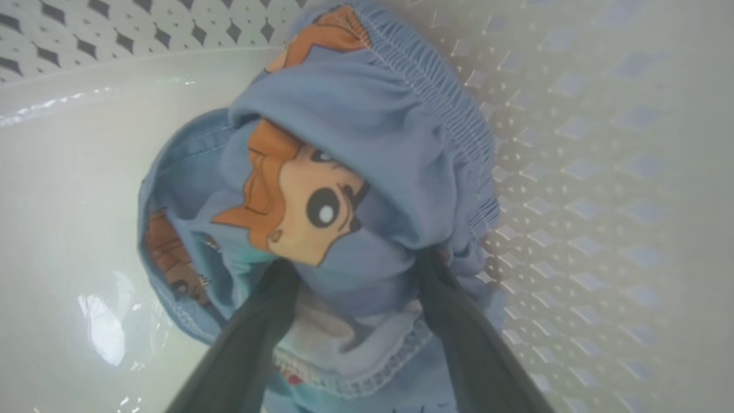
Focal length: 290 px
(1) Which lies at a shorter distance from the camera: point <476, 59> or point <166, 131>?
Solution: Point <476, 59>
(2) Work out how far point <58, 107> is from the camera's viewpoint. Measure in cm.
Solution: About 10.6 centimetres
(3) Looking at this photo, what's the depth of point <114, 203>? Measure in cm.
Solution: About 12.1 centimetres
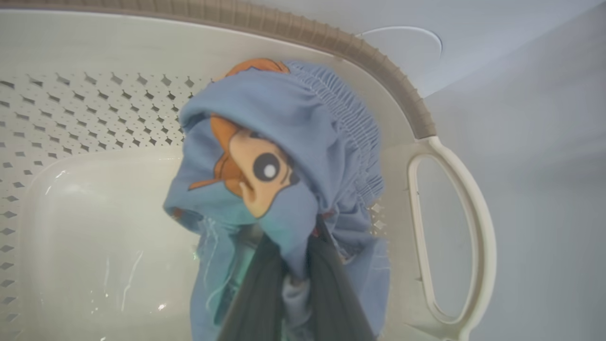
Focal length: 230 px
(4) Which lies at a shorter distance from the camera: the basket at <95, 57> or point <149, 325>?
Solution: The basket at <95, 57>
(5) Work out how far point <145, 142> is from the camera's viewpoint. Measure in cm.
Solution: About 18.6 centimetres
(6) Looking at this photo, what's the depth of point <375, 27>? Measure in cm.
Solution: About 14.9 centimetres
